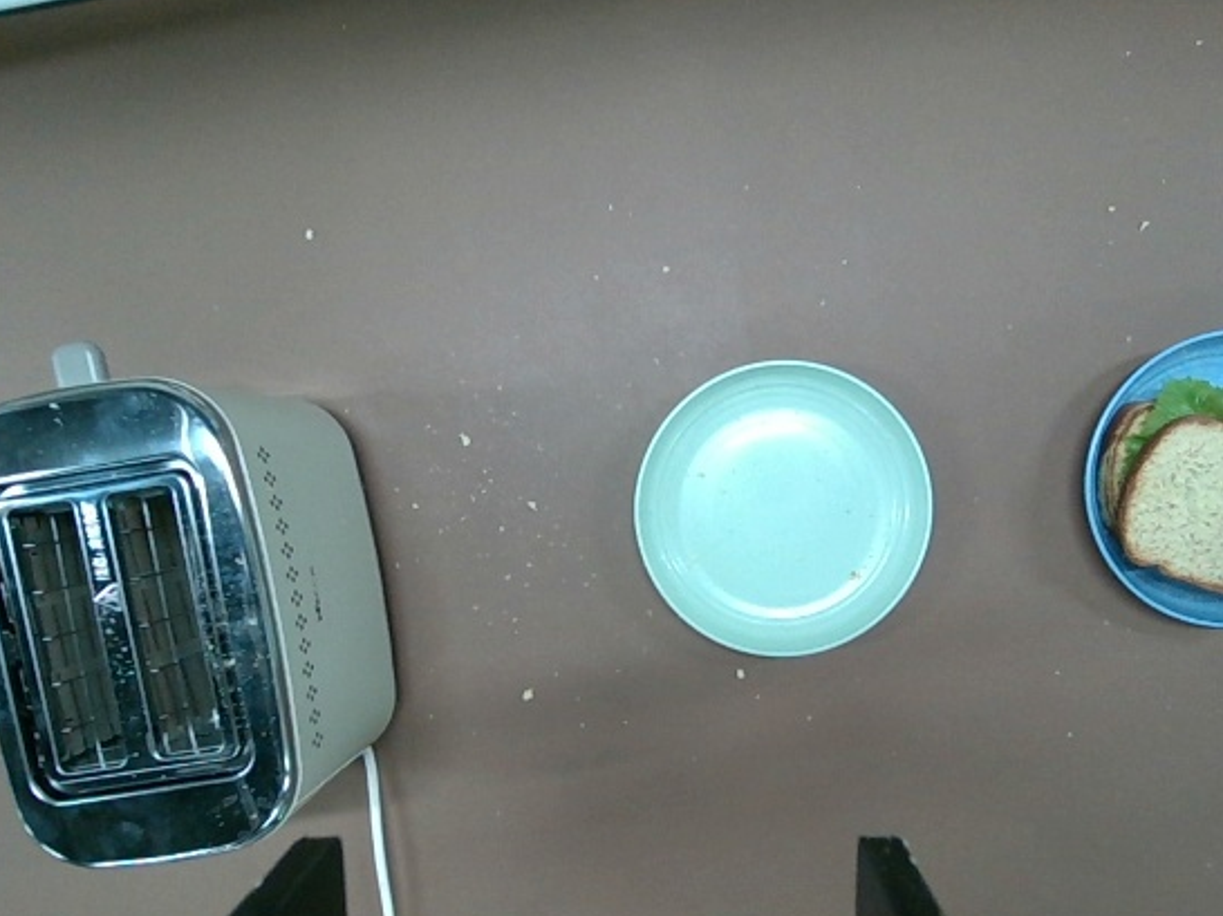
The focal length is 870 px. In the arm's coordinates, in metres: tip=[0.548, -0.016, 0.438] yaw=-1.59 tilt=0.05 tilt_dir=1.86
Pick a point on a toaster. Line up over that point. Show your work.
Toaster: pixel (166, 552)
Going straight down, the gripper lands at: (673, 552)
Offset right in the picture: about -0.267 m
Offset up in the picture: about 0.023 m
Picture right, in the arm's axes = (cos(yaw), sin(yaw)) = (cos(-1.59), sin(-1.59)) = (-0.019, -1.000)
Picture up, in the arm's axes = (-sin(yaw), cos(yaw)) = (1.000, -0.019)
Move = offset right * picture right + offset up * picture up = -0.267 * (-0.019, -1.000) + 0.023 * (1.000, -0.019) = (0.028, 0.267) m
Goal = tip + move = (0.548, -0.016) + (0.028, 0.267) = (0.576, 0.251) m
Distance to move = sqrt(0.028^2 + 0.267^2) = 0.268 m
Lined up before moving (within 0.02 m)? 0.268 >= 0.02, so no
